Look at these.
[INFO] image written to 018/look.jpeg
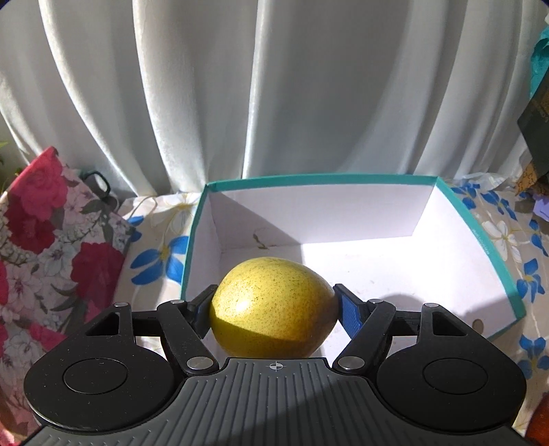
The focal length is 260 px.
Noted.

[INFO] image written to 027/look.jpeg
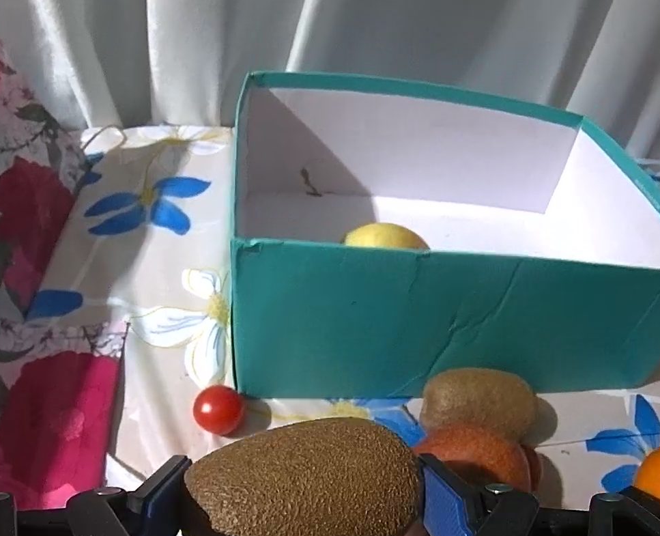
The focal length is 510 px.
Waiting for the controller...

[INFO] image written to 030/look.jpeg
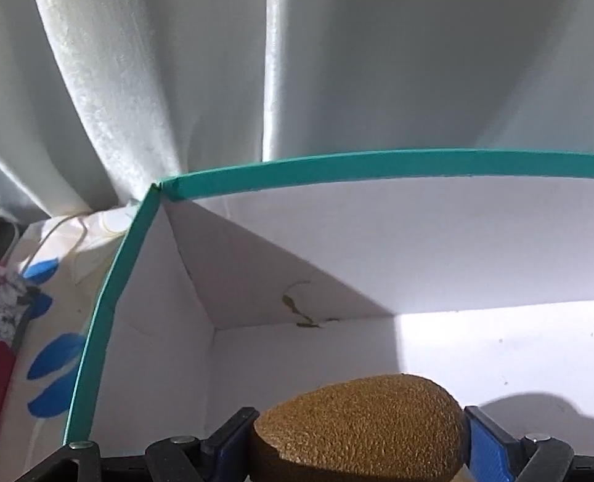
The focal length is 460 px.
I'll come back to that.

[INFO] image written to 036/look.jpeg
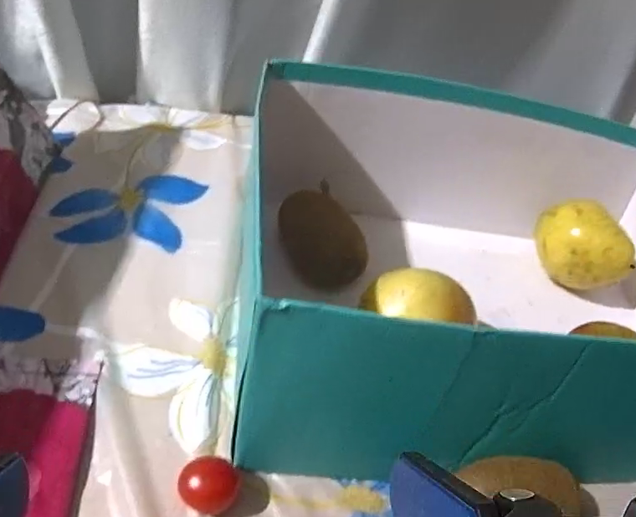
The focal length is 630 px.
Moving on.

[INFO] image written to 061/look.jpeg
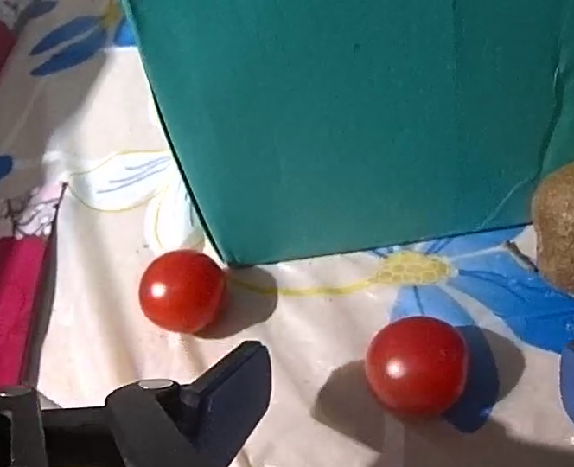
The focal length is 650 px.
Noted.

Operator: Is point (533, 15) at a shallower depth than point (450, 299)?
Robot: Yep.
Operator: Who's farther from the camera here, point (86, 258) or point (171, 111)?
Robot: Point (86, 258).
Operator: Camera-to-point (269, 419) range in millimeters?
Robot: 177 mm.
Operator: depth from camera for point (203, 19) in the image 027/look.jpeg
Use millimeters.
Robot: 419 mm.
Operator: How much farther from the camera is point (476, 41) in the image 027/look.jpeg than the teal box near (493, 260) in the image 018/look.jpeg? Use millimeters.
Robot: 314 mm.
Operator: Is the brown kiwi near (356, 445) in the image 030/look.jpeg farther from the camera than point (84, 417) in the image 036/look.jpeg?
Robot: Nope.
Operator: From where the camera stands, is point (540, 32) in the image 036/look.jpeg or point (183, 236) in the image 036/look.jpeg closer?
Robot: Point (183, 236) in the image 036/look.jpeg.
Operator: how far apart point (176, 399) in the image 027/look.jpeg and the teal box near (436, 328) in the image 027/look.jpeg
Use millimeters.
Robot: 145 mm.
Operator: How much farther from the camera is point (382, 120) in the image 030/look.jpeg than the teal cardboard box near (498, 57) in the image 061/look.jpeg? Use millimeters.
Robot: 175 mm.
